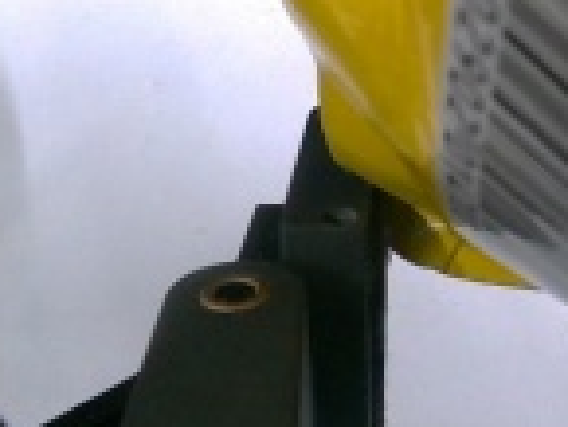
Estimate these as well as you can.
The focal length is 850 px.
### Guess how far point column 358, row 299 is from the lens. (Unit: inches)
I'd estimate 3 in.

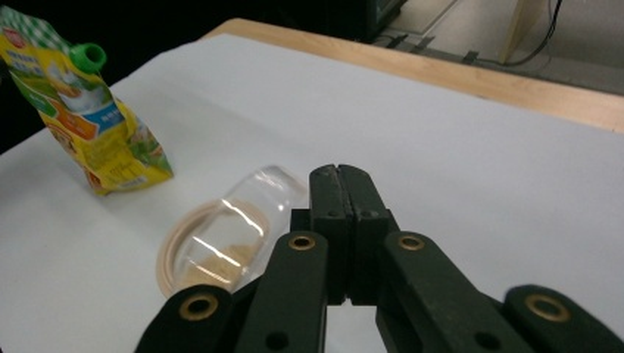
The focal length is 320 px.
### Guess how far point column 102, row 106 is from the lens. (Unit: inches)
I'd estimate 11 in.

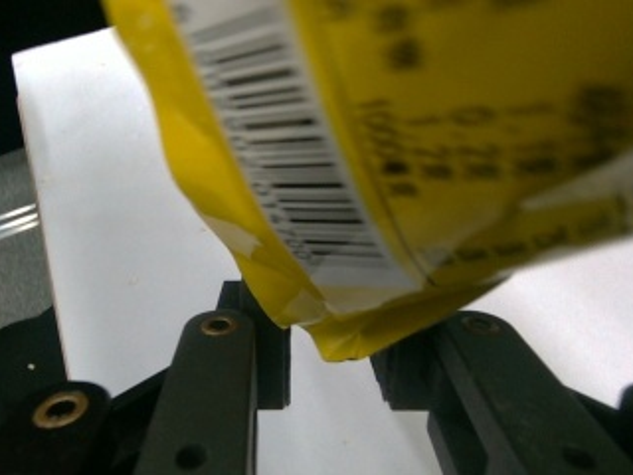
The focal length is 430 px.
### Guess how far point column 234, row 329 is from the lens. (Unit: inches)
I'd estimate 3 in.

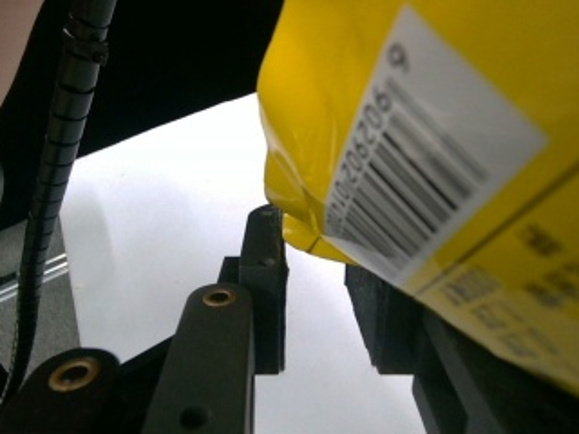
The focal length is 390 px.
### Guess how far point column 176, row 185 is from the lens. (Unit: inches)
I'd estimate 13 in.

